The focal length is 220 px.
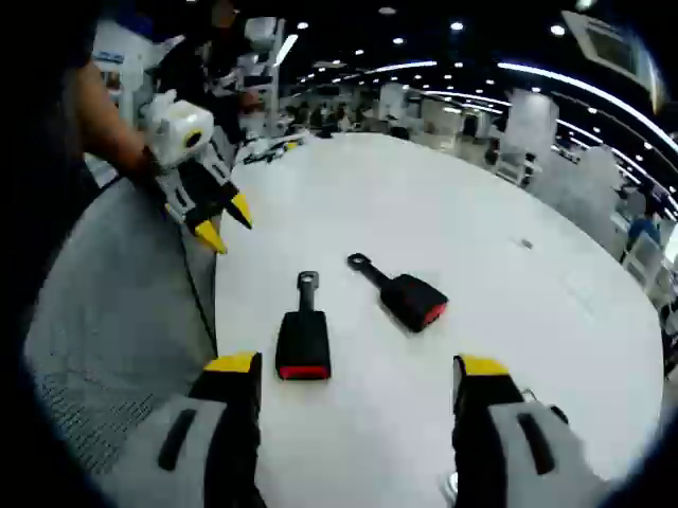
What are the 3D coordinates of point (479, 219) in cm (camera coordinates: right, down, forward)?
(33.0, -10.0, 48.0)

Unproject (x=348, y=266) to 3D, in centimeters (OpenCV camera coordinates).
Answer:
(0.3, 0.9, 32.5)

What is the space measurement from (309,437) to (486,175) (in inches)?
41.92

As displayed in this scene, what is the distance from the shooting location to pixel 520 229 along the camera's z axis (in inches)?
19.22

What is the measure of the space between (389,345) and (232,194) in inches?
11.82

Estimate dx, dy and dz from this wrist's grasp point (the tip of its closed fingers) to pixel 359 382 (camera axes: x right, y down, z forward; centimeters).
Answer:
(1.0, 6.4, 7.9)

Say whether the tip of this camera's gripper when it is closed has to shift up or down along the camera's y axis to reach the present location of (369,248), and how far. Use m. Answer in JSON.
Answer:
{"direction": "up", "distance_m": 0.081}

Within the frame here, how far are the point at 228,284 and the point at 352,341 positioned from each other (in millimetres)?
185

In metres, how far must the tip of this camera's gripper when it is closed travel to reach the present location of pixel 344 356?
0.109

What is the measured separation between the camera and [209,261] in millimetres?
308

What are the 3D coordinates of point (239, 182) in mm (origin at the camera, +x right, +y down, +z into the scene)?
(-281, -205, 522)

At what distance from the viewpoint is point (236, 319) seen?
24.4 centimetres

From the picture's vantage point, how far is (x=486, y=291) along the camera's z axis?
0.309 metres

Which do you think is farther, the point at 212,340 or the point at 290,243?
the point at 290,243

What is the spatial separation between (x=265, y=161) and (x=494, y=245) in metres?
0.691

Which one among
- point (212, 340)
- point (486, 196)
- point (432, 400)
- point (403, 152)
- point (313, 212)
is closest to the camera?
point (432, 400)

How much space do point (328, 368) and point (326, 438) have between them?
72 mm

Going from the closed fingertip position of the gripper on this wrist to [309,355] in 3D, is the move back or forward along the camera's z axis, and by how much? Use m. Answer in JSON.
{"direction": "forward", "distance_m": 0.071}

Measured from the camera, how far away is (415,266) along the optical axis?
0.337 m

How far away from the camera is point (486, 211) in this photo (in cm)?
52.1

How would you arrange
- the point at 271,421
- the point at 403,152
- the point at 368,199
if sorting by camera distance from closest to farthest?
the point at 271,421 < the point at 368,199 < the point at 403,152

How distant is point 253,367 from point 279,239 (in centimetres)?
28.9

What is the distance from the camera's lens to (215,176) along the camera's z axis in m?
0.273

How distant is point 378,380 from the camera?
207 millimetres

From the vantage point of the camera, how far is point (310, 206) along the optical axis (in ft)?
1.442

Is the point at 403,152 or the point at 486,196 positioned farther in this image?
the point at 403,152
